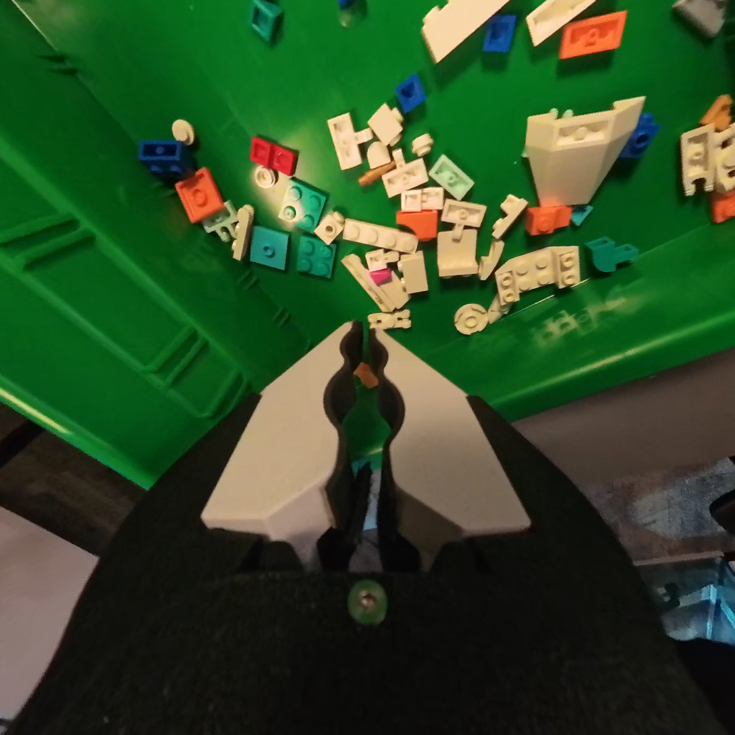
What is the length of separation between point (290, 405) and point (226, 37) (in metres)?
0.125

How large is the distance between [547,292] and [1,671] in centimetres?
279.3

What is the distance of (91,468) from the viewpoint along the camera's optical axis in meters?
1.594

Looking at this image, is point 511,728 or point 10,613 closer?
point 511,728

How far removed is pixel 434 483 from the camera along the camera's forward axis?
0.072 m

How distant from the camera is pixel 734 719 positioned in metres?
0.236

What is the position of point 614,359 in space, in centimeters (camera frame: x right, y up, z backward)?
(8.9, 0.2, -12.4)

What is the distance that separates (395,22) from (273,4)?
0.038 metres

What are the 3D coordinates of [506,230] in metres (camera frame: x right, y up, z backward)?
(0.057, 0.056, -0.140)

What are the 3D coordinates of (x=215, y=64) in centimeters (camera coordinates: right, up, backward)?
(-5.3, 10.5, -11.8)

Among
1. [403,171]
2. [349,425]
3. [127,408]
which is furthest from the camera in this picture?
[349,425]

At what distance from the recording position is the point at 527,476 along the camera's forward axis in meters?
0.074

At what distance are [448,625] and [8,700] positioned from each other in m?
2.809

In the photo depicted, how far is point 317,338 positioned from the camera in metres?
0.183

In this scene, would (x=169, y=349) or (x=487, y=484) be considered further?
(x=169, y=349)

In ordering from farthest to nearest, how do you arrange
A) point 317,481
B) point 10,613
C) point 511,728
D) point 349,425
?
point 10,613
point 349,425
point 317,481
point 511,728

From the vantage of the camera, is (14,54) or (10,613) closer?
(14,54)

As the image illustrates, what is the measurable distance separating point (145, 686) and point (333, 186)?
0.148m

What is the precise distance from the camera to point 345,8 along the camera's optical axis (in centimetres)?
10.6

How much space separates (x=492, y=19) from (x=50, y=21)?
145 millimetres

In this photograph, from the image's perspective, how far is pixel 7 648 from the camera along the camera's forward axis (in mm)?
1660

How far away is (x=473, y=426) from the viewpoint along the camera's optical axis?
0.284ft

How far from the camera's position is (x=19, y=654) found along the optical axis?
5.547 ft
